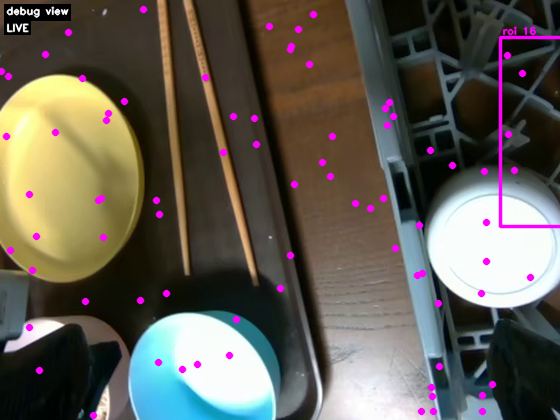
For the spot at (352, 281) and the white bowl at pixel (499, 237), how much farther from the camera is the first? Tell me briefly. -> Approximately 126mm.
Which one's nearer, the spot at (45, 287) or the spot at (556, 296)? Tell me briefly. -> That would be the spot at (556, 296).
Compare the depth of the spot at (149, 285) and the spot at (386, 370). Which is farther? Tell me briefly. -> The spot at (149, 285) is more distant.
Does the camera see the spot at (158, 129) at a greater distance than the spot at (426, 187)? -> Yes.
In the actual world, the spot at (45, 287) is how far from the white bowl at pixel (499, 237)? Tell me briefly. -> It comes to 396mm.
